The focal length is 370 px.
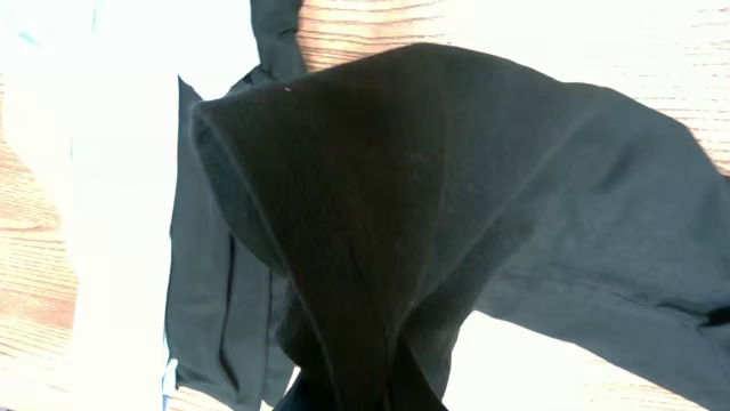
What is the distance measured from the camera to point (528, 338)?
0.325m

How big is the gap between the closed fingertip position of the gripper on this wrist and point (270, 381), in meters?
0.321

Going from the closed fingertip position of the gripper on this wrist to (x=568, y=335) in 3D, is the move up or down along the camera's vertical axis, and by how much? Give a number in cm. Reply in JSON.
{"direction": "down", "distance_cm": 7.5}

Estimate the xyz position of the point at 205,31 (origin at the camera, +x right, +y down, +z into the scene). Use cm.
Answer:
(-10.6, -11.5, 24.2)

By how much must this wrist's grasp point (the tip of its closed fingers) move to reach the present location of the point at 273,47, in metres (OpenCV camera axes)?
(-0.060, -0.139, 0.148)

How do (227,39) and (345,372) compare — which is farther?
(227,39)

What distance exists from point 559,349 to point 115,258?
41.6 cm

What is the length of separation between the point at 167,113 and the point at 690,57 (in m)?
0.383

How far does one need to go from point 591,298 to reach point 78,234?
0.464 m

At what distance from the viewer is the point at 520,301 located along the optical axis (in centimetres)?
30.9

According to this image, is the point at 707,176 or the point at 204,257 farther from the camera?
the point at 204,257

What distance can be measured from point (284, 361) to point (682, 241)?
0.350 m

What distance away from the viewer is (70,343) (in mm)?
393

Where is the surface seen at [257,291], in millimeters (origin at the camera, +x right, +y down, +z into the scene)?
(-99, 77, 336)

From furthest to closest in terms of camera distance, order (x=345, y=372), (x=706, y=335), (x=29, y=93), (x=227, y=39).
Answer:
(x=29, y=93) → (x=706, y=335) → (x=227, y=39) → (x=345, y=372)

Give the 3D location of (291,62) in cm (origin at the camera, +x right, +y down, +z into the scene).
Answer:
(-5.1, -9.9, 25.4)

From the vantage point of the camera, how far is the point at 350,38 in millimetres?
275

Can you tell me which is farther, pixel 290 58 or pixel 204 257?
pixel 204 257

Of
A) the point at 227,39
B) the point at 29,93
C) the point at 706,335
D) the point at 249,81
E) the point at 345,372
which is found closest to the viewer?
the point at 345,372

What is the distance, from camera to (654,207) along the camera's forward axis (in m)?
0.270

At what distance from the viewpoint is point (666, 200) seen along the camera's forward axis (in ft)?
0.877

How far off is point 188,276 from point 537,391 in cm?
33.6

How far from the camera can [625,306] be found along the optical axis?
294 millimetres

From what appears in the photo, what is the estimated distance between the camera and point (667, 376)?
0.305 m

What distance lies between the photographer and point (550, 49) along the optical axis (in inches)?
10.14

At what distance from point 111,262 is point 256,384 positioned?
0.597 feet

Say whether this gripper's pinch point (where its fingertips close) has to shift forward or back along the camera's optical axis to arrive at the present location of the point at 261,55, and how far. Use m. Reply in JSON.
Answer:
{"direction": "forward", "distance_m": 0.148}
